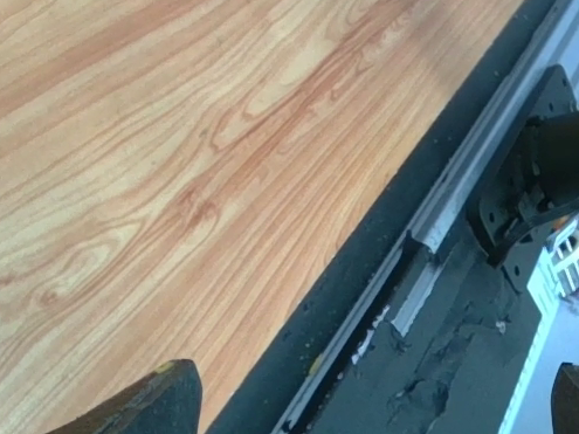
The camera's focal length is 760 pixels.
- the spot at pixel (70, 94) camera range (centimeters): 26.1
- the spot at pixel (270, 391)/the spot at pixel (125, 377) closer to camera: spot at pixel (125, 377)
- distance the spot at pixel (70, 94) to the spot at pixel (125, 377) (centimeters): 9.4
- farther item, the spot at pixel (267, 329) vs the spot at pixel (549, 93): spot at pixel (549, 93)
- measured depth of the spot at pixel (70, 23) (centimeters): 26.6
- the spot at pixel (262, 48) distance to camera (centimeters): 33.4
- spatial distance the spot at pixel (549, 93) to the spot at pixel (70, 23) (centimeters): 37.6
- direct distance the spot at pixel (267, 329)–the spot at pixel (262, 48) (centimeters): 12.0
